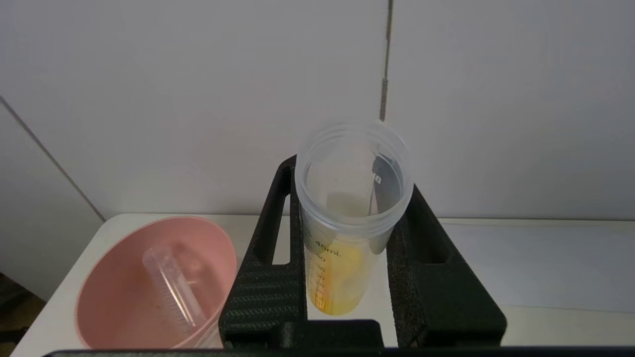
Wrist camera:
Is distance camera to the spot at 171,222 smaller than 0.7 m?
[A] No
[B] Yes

[B] Yes

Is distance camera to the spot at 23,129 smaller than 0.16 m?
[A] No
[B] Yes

[A] No

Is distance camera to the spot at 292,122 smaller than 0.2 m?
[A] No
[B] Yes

[A] No

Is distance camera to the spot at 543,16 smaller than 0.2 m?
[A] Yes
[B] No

[B] No

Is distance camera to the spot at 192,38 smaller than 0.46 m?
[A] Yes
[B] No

[A] Yes

